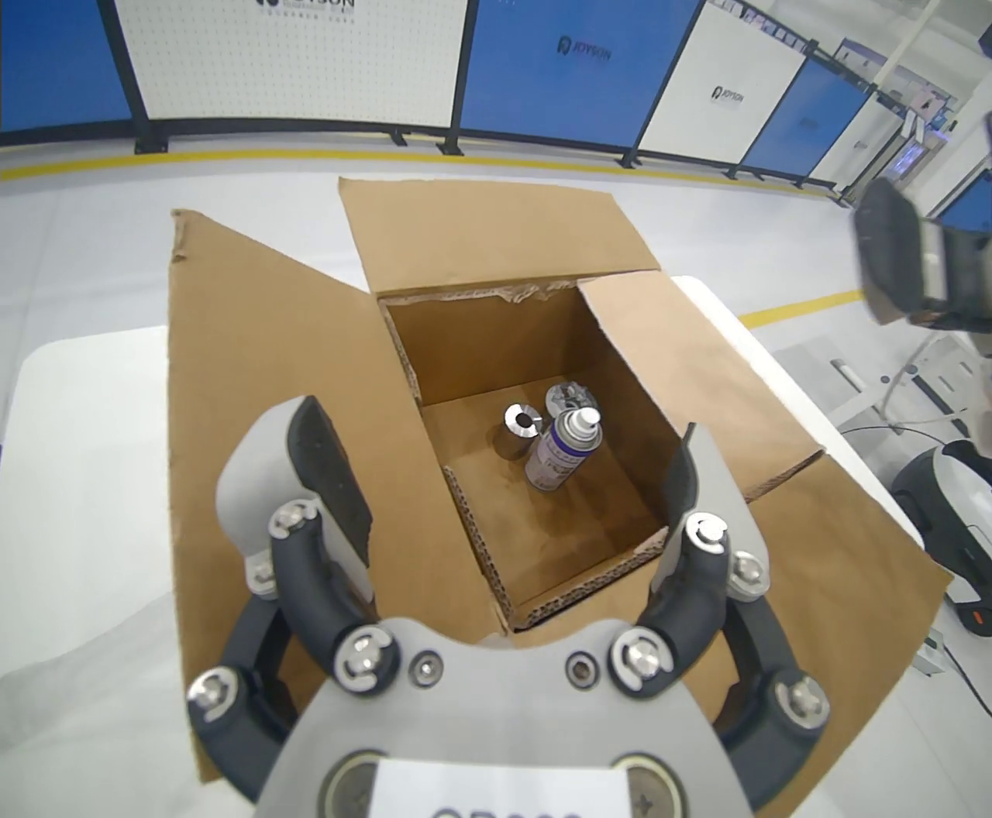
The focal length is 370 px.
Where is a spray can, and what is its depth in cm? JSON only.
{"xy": [573, 435], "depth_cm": 31.3}
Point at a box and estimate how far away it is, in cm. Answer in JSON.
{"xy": [504, 290], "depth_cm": 32.4}
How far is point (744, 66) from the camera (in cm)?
259.1
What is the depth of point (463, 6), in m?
1.689
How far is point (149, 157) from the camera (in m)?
1.512
